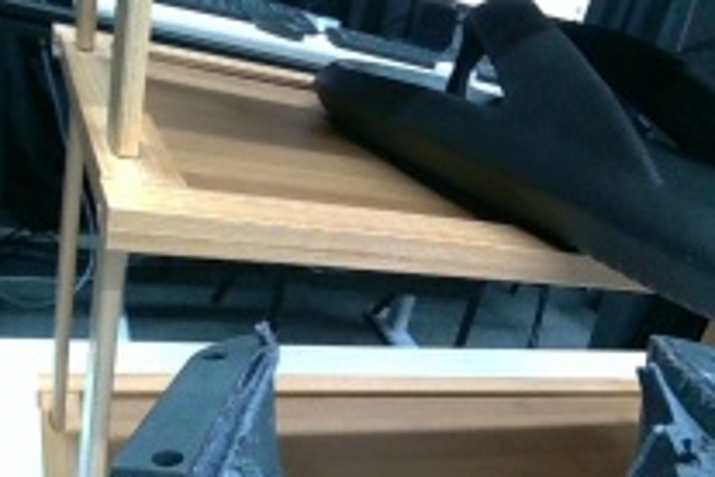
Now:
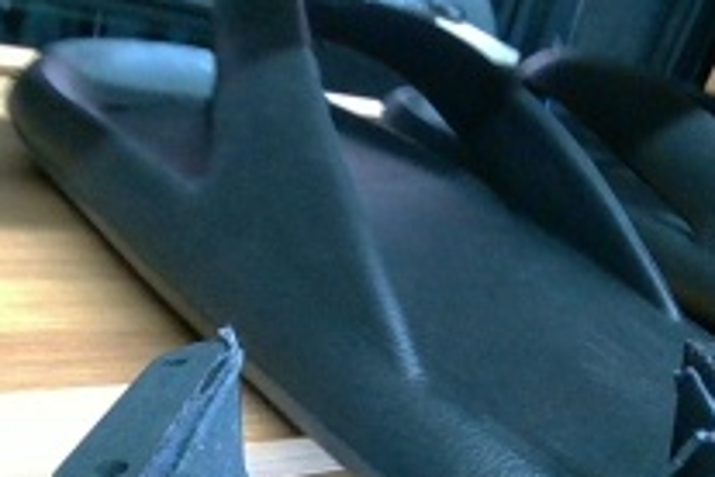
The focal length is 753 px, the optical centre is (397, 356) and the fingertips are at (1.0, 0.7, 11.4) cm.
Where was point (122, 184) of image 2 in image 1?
[427, 112]
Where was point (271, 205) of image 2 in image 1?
[552, 106]
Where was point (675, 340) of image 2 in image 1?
out of view
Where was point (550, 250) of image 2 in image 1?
out of view
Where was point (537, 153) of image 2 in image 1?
[708, 107]
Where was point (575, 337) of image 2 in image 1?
out of view
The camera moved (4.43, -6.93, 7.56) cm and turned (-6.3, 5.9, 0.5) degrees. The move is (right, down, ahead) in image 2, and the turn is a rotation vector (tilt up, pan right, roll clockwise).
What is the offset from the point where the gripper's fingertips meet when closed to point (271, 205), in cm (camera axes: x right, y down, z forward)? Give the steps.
Match in image 1: (552, 106)
Lens distortion: small
Corrected for the turn = (552, 106) rotated by (6.3, -5.9, -0.5) degrees = (475, 14)
Parallax in x = 475 - 271 = 204 px
Pixels from centre = 475 - 397 = 78 px
Depth = (focal length * move right - pixels from centre * move ahead) / parallax = (753 * 4.43 - 78 * 7.56) / 204 = (3335.79 - 589.68) / 204 = 2746.11 / 204 = 13.5 cm
Right of the camera = (x - centre x) * depth / focal length = (271 - 397) * 13.5 / 753 = -2.3 cm
Down from the camera = (y - centre y) * depth / focal length = (205 - 356) * 13.5 / 753 = -2.7 cm
From the fingertips = (right, down, depth) - fingertips = (-2.3, -2.7, 13.5) - (1.0, 0.7, 11.4) = (-3.3, -3.4, 2.1) cm
Between the fingers? no
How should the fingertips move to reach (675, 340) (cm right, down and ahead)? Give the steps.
Match in image 1: out of view, so can't triangulate
Estimated depth ~ 16.3 cm
Right of the camera = (x - centre x) * depth / focal length = (675 - 397) * 16.3 / 753 = 6.0 cm
Down from the camera = (y - centre y) * depth / focal length = (340 - 356) * 16.3 / 753 = -0.3 cm
From the fingertips = (right, down, depth) - fingertips = (6.0, -0.3, 16.3) - (1.0, 0.7, 11.4) = (5.0, -1.0, 4.9) cm
Between the fingers? no
